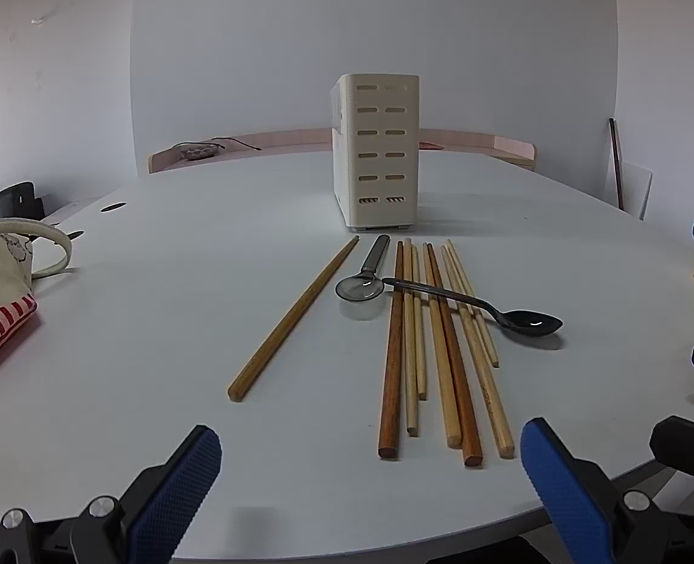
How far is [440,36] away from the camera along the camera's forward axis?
141.5 centimetres

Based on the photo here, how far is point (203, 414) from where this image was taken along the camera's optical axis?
15.8cm

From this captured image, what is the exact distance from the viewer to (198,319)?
0.237m

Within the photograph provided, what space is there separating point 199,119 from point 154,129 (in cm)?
22.7

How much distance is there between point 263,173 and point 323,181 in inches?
7.91

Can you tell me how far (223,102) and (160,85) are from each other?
0.333 metres

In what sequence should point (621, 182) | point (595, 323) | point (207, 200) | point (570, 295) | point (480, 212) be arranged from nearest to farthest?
point (595, 323)
point (570, 295)
point (480, 212)
point (207, 200)
point (621, 182)

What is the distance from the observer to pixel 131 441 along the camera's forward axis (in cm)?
14.0

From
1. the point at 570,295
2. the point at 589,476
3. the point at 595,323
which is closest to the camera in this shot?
the point at 589,476

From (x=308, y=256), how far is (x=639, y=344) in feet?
0.910

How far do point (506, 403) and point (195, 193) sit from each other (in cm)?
63.8

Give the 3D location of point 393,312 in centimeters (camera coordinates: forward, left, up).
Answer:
(23.3, -2.9, -1.9)

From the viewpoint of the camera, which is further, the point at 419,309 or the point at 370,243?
the point at 370,243

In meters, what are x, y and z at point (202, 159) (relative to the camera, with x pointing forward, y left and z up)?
(1.415, 0.601, 0.519)

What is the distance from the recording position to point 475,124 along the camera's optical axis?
1616 mm

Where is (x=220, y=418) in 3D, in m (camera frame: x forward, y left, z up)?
(0.156, 0.059, -0.061)

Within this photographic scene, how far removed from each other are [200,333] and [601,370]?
245 mm

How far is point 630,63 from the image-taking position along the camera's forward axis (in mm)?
1345

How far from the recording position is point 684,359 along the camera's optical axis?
0.582ft

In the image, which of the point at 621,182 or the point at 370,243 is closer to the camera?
the point at 370,243

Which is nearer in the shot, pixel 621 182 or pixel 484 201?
pixel 484 201

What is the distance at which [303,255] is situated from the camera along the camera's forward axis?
13.08 inches

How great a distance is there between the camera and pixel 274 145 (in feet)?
5.086
